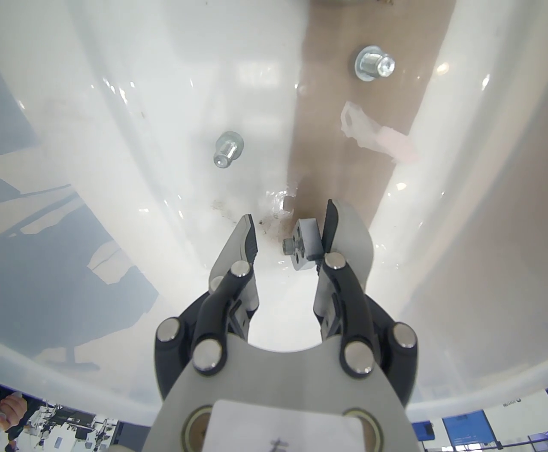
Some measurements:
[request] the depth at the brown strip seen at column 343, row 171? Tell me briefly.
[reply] The camera is 117 mm from the brown strip seen at column 343, row 171.
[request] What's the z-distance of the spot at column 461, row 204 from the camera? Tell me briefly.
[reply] Depth: 133 mm.
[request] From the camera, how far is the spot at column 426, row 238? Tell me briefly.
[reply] Its depth is about 156 mm.
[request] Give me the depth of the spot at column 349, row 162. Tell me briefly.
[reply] The depth is 114 mm.
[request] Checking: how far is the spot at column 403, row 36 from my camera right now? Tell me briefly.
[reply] Its depth is about 75 mm.
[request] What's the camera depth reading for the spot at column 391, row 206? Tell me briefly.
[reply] About 136 mm from the camera.
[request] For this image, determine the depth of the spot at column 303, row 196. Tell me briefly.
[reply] 129 mm from the camera.
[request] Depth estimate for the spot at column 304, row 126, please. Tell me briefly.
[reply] Estimated at 100 mm.
